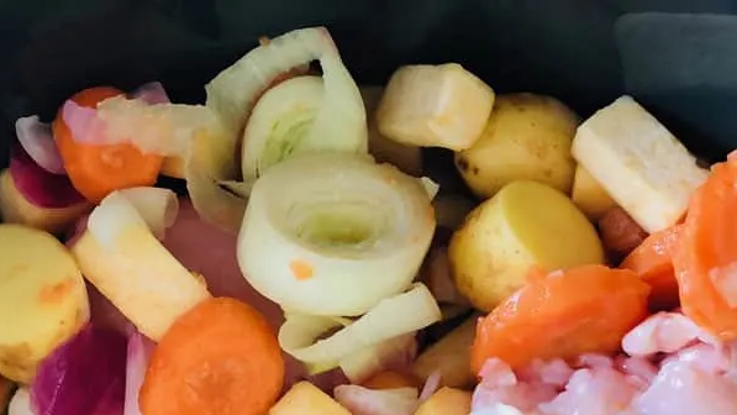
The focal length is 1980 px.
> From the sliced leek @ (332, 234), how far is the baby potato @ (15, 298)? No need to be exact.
Around 78mm.
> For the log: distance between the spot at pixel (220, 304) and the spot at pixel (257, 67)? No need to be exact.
Around 58mm.
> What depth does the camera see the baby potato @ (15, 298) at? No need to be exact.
Around 476mm.
